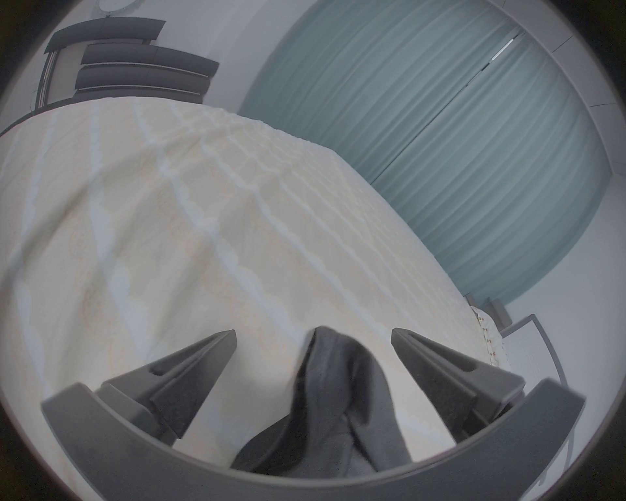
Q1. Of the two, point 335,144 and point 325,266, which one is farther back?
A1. That would be point 335,144.

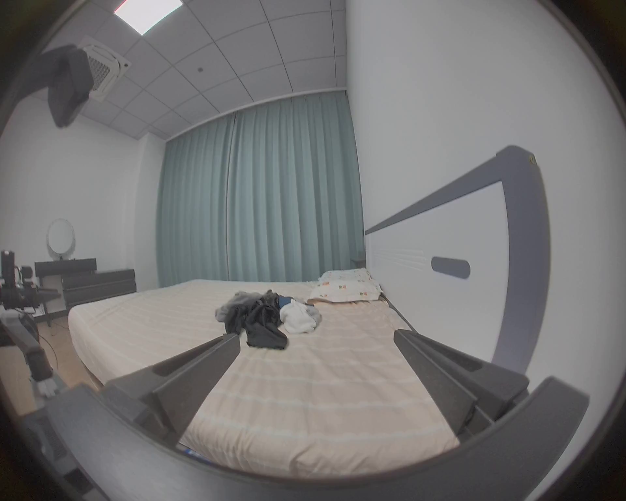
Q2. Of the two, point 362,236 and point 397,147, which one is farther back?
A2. That would be point 362,236.

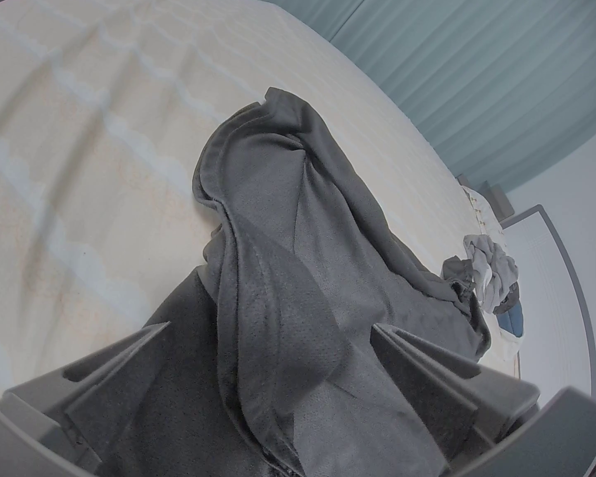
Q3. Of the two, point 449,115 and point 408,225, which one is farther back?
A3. That would be point 449,115.

